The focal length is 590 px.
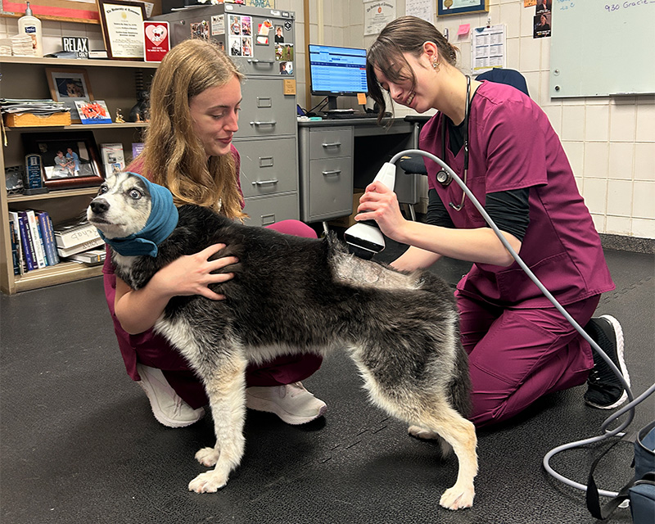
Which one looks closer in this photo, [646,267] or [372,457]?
[372,457]

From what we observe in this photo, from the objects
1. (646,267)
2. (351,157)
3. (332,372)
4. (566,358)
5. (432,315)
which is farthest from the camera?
(351,157)

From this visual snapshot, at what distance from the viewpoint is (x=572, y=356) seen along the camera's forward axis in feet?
5.81

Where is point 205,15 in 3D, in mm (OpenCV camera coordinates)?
(-758, -1534, 3652)

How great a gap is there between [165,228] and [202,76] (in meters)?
0.43

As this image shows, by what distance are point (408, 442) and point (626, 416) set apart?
2.22ft

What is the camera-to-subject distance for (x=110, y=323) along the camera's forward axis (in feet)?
8.89

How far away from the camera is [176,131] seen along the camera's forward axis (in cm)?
154

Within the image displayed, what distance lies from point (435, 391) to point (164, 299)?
669mm

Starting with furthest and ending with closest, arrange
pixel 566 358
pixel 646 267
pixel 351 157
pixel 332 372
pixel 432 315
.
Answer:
pixel 351 157 → pixel 646 267 → pixel 332 372 → pixel 566 358 → pixel 432 315

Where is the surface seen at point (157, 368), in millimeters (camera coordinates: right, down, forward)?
(-490, 306, 1689)

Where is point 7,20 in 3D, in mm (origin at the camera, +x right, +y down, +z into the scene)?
(-1825, -1381, 3344)

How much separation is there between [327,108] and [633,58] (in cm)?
232

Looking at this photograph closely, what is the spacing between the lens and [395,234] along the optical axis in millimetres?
1377

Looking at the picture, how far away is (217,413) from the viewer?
1.41m

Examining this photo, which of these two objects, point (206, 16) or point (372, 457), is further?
point (206, 16)

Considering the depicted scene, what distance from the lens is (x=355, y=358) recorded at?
1374 millimetres

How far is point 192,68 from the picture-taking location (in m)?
1.53

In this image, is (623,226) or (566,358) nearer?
(566,358)

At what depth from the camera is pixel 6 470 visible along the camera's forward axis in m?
1.56

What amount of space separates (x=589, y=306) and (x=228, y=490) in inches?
44.5

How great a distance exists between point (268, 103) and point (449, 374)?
2.87 m

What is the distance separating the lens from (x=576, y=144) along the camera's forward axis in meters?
3.96
